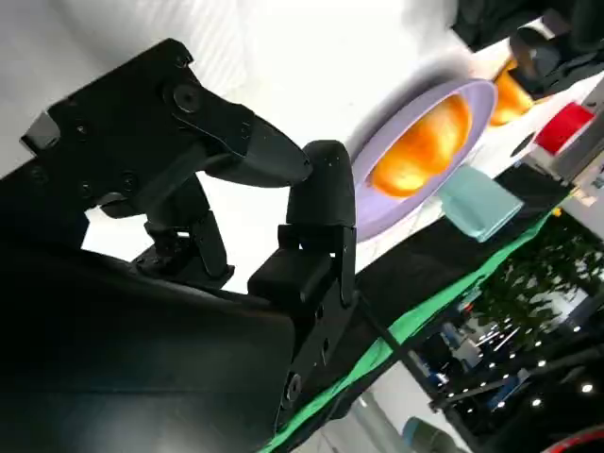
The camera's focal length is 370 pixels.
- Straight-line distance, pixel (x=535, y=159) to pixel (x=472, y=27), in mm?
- 1018 mm
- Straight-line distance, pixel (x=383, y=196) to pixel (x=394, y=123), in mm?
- 129 mm
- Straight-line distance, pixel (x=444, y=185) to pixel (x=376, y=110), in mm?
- 290 mm
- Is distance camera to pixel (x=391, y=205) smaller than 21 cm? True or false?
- false
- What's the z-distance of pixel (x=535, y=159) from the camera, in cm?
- 108.0 cm
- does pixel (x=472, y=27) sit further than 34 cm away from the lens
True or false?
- false
